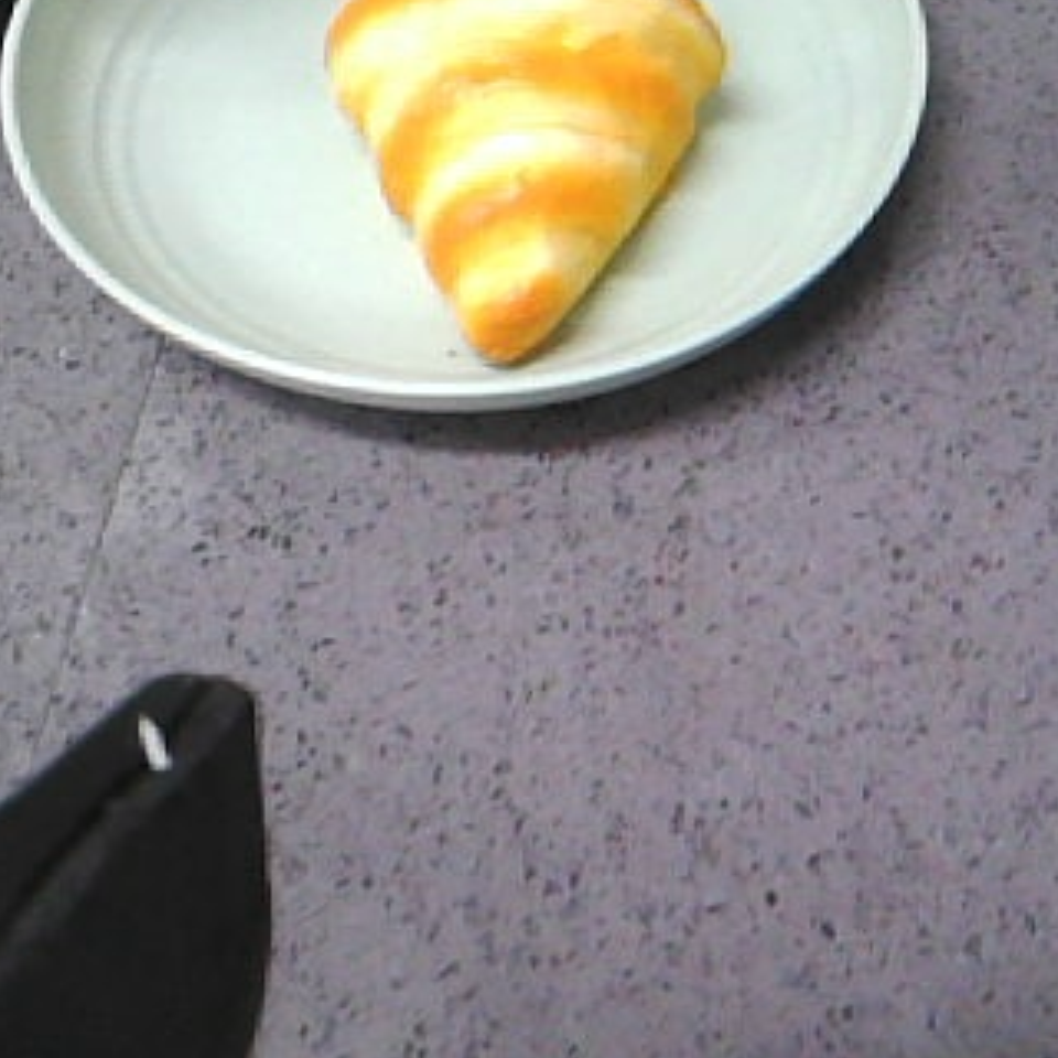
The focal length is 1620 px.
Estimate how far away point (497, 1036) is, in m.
0.25
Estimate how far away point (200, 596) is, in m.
0.30
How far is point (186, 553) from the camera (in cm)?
30.4
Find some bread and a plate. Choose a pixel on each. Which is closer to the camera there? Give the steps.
Bread: at (524, 57), depth ≈ 32.1 cm
Plate: at (186, 157), depth ≈ 35.7 cm
Compare the depths: 32.1 < 35.7
Answer: bread
